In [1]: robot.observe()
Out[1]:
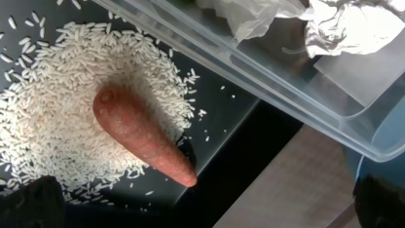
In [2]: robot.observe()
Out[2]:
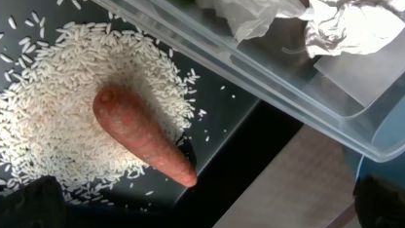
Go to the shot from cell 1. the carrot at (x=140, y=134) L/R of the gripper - Left.
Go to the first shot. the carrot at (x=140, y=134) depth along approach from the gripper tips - 8.6 centimetres.
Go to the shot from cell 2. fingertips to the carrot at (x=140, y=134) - 10.3 centimetres.
